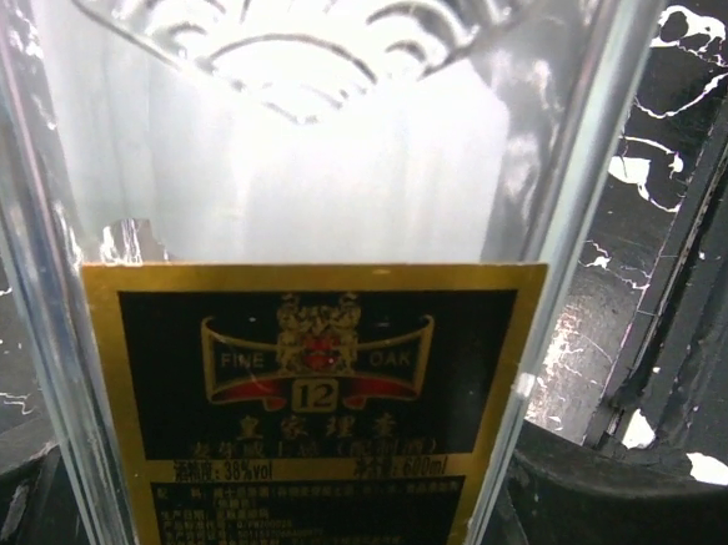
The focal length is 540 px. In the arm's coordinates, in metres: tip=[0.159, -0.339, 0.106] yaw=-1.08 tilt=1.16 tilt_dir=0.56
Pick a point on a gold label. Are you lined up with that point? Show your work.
Gold label: at (307, 381)
Spot straight below the gripper: (283, 368)
Gap right in the image ≈ 0.017 m
Gap up in the image ≈ -0.016 m
Image right, in the arm's axes = (cos(yaw), sin(yaw)) = (cos(-1.08), sin(-1.08)) = (0.471, -0.882)
Image up, in the arm's axes = (-sin(yaw), cos(yaw)) = (0.882, 0.471)
Move = gap right × image right + gap up × image up = 0.017 × (0.471, -0.882) + (-0.016) × (0.882, 0.471) = (-0.006, -0.023) m
New position = tip + move = (0.159, -0.339) + (-0.006, -0.023) = (0.153, -0.362) m
Length of the move = √((-0.006)² + (-0.023)²) = 0.024 m
Lined up (within 0.02 m)? 0.024 ≥ 0.02, so no
